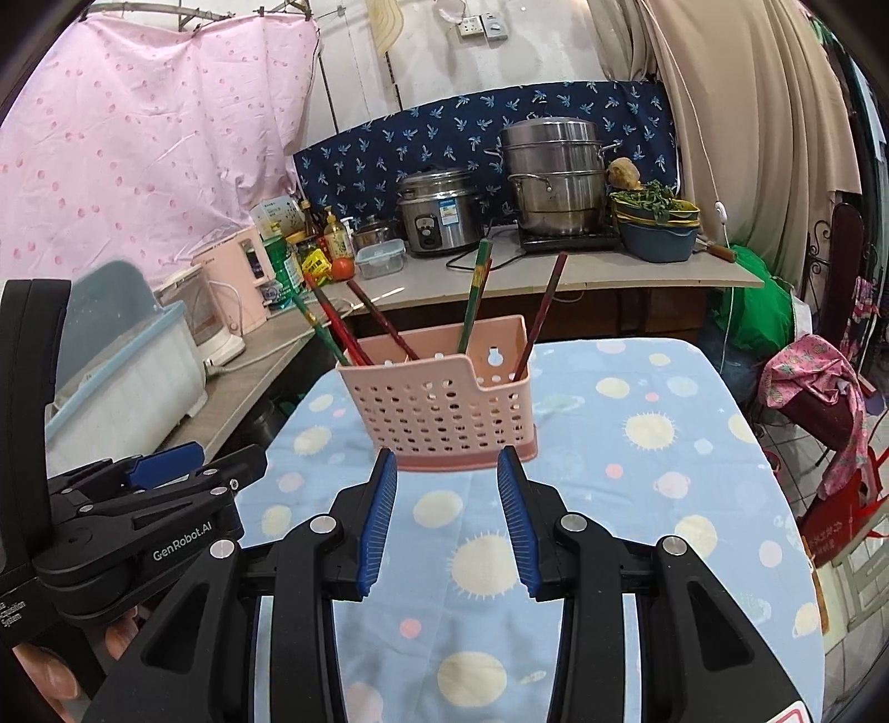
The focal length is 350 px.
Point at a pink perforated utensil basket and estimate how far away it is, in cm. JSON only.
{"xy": [445, 412], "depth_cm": 33.3}
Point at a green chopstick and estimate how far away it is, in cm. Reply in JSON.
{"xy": [483, 254], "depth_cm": 25.9}
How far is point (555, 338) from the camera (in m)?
0.865
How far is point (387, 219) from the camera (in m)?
1.156
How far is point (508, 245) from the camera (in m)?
0.976
